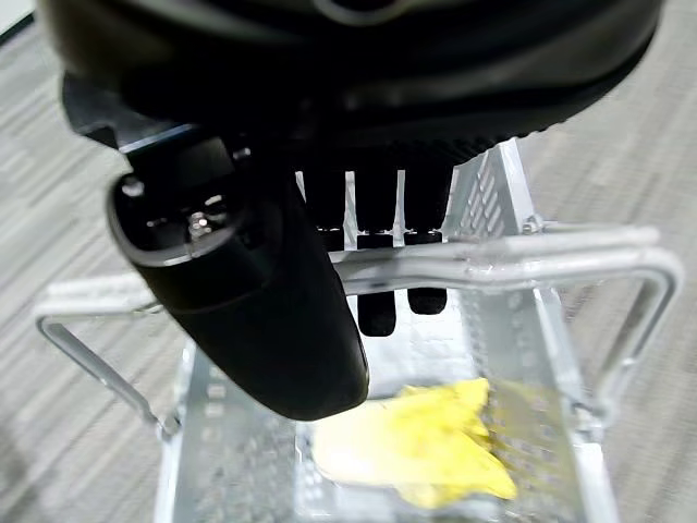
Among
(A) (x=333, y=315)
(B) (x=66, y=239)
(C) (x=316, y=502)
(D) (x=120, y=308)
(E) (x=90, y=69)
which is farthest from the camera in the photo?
(B) (x=66, y=239)

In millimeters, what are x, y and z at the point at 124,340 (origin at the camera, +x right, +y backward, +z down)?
(-545, -807, 166)

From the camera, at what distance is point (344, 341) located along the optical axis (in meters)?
0.08

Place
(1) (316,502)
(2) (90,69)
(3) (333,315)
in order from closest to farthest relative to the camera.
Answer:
(2) (90,69)
(3) (333,315)
(1) (316,502)

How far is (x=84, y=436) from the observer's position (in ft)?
2.35

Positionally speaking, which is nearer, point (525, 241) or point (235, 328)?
point (235, 328)

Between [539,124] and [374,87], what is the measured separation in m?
0.03

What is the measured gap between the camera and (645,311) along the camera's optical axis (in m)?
0.13

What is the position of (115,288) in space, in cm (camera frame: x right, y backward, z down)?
(-12.4, -17.6, 0.8)

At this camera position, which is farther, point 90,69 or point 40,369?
point 40,369

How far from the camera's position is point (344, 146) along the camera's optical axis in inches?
2.47

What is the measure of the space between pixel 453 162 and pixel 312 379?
63mm

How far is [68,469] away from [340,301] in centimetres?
94.4

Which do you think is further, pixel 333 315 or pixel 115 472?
pixel 115 472

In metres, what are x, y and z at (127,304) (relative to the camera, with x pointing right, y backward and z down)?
(-0.116, -0.174, 0.017)

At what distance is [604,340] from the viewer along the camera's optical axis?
1.852 ft

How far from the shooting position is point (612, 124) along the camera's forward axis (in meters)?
0.75

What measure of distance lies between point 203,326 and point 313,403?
0.125 feet

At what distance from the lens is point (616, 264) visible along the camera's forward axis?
0.10 m

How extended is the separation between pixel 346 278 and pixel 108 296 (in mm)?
149

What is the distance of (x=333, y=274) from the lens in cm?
7.5

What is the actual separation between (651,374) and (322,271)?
2.272 ft

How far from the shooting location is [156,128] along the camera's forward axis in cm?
5.5
